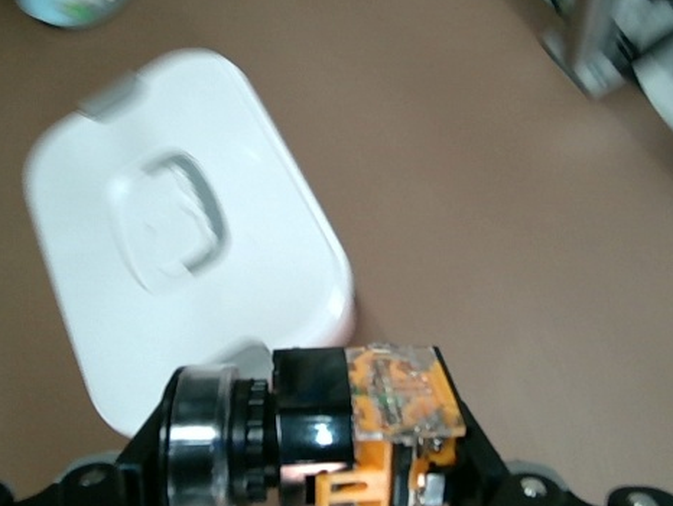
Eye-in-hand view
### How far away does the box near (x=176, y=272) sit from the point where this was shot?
18.8 inches.

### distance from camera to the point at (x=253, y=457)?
4.7 inches.

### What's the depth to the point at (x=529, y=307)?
21.4 inches.

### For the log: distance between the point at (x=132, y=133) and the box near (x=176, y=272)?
6.0 inches.

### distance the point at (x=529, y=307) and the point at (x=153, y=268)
13.9 inches.

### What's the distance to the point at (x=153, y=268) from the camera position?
19.0 inches.

